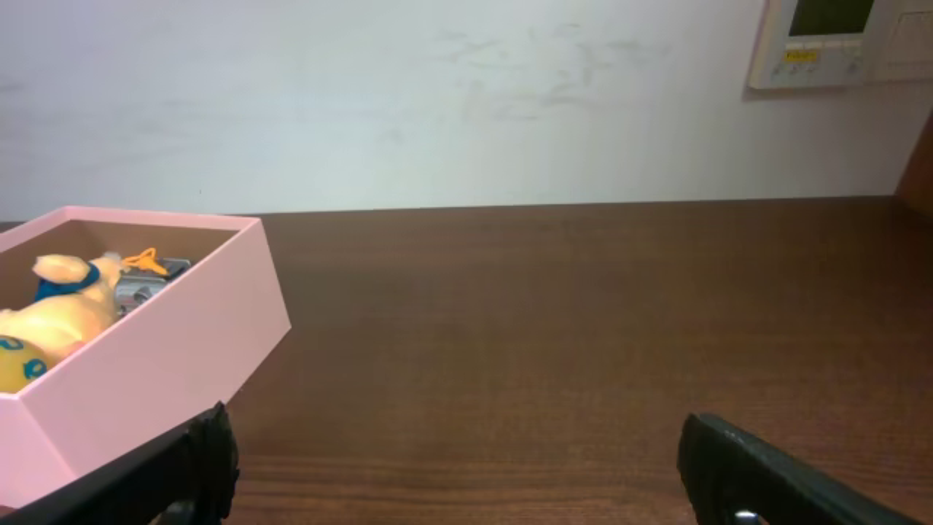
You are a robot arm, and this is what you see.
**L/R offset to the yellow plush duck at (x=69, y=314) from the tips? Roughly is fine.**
I'd say 28 cm to the left.

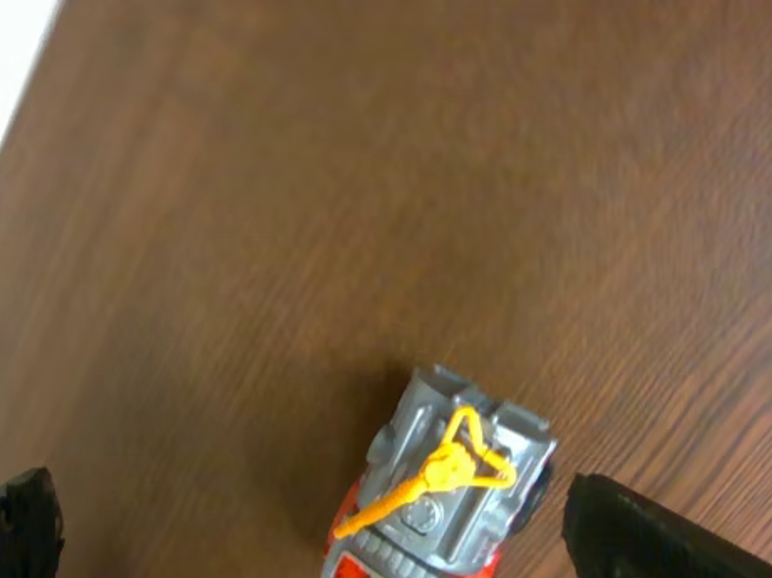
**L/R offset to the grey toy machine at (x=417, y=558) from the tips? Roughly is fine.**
I'd say 3 cm to the right.

